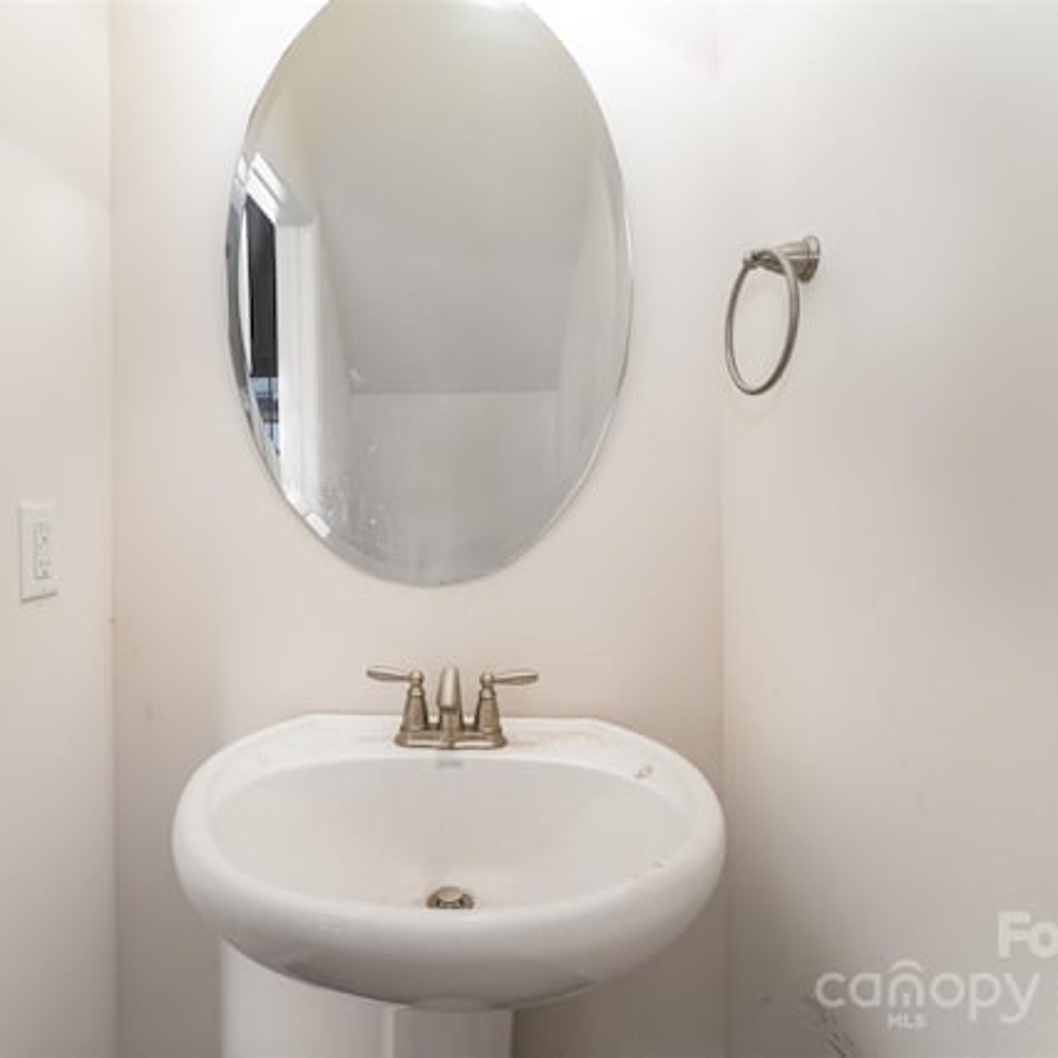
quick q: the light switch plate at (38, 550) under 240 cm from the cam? yes
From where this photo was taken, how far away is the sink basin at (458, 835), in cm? 103.9 cm
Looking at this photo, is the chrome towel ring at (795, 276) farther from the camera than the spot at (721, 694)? no
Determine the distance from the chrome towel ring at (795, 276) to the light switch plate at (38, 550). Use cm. 94.6 cm
